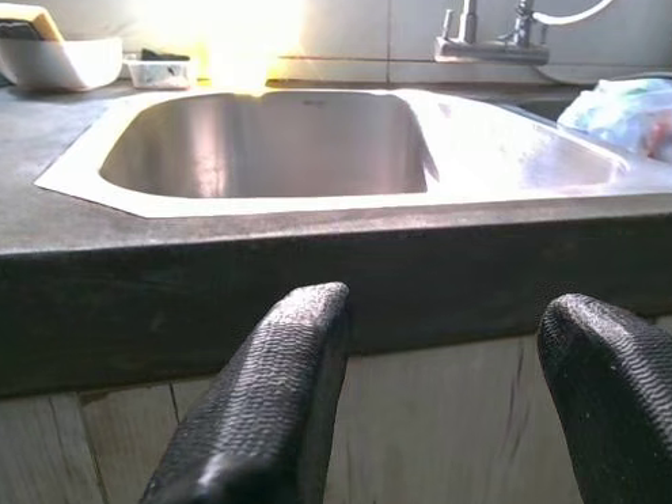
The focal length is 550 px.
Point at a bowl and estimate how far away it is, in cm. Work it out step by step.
Position in the image: (76, 65)
Opposite edges: (53, 90), (54, 43)
Apparent span = √((54 − 53)² + (90 − 43)²) = 47 px
Real span ≈ 5.4 cm
Depth = focal length × real span ÷ apparent span = 550 × 5.4 ÷ 47 = 63.2 cm
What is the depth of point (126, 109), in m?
0.576
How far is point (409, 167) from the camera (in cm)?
82.7
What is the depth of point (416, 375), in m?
0.372
